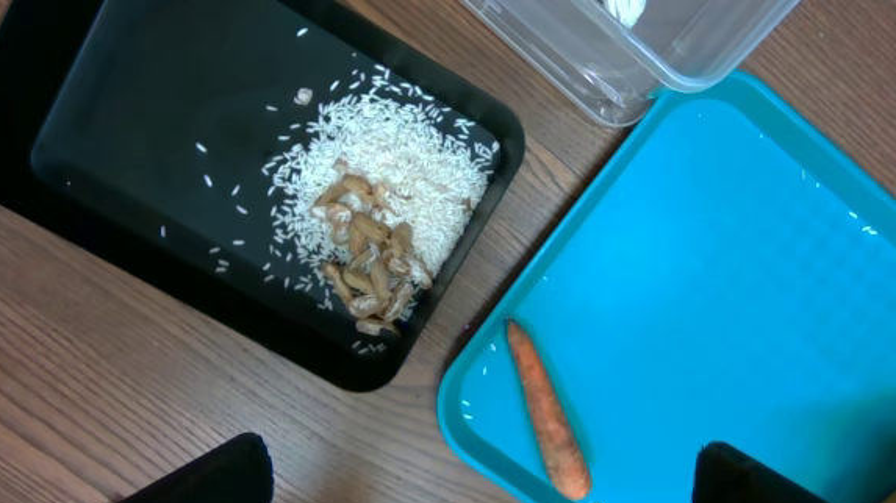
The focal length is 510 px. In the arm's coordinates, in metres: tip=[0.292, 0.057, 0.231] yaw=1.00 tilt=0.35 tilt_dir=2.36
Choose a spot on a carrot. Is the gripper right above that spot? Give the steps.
Carrot: at (565, 463)
Where the gripper would land: (456, 291)
Offset right in the picture ≈ 0.069 m
Offset up in the picture ≈ -0.107 m
Picture right, in the arm's axes = (cos(yaw), sin(yaw)) = (cos(1.00), sin(1.00)) = (0.540, 0.841)
Picture up, in the arm's axes = (-sin(yaw), cos(yaw)) = (-0.841, 0.540)
Move = offset right × picture right + offset up × picture up = 0.069 × (0.540, 0.841) + (-0.107) × (-0.841, 0.540) = (0.127, 0.000) m
Goal = tip + move = (0.292, 0.057) + (0.127, 0.000) = (0.419, 0.057) m
Distance to move = √(0.127² + 0.000²) = 0.127 m
Lined up (within 0.02 m)? 0.127 ≥ 0.02, so no
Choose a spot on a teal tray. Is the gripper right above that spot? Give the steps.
Teal tray: at (749, 310)
Where the gripper would land: (456, 291)
Offset right in the picture ≈ 0.197 m
Offset up in the picture ≈ -0.013 m
Picture right, in the arm's axes = (cos(yaw), sin(yaw)) = (cos(1.00), sin(1.00)) = (0.540, 0.841)
Picture up, in the arm's axes = (-sin(yaw), cos(yaw)) = (-0.841, 0.540)
Move = offset right × picture right + offset up × picture up = 0.197 × (0.540, 0.841) + (-0.013) × (-0.841, 0.540) = (0.117, 0.159) m
Goal = tip + move = (0.292, 0.057) + (0.117, 0.159) = (0.409, 0.216) m
Distance to move = √(0.117² + 0.159²) = 0.197 m
Lined up (within 0.02 m)? 0.197 ≥ 0.02, so no
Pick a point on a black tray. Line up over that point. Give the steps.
Black tray: at (88, 202)
Where the gripper would land: (456, 291)
Offset right in the picture ≈ -0.228 m
Offset up in the picture ≈ 0.055 m
Picture right, in the arm's axes = (cos(yaw), sin(yaw)) = (cos(1.00), sin(1.00)) = (0.540, 0.841)
Picture up, in the arm's axes = (-sin(yaw), cos(yaw)) = (-0.841, 0.540)
Move = offset right × picture right + offset up × picture up = -0.228 × (0.540, 0.841) + 0.055 × (-0.841, 0.540) = (-0.169, -0.162) m
Goal = tip + move = (0.292, 0.057) + (-0.169, -0.162) = (0.123, -0.105) m
Distance to move = √((-0.169)² + (-0.162)²) = 0.234 m
Lined up already (within 0.02 m)? 0.234 ≥ 0.02, so no
